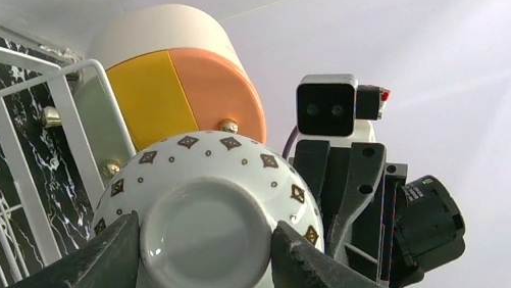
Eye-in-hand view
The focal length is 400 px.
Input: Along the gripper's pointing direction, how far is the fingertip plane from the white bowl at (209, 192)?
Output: 0.4 inches or so.
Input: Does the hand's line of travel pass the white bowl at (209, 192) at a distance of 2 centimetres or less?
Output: Yes.
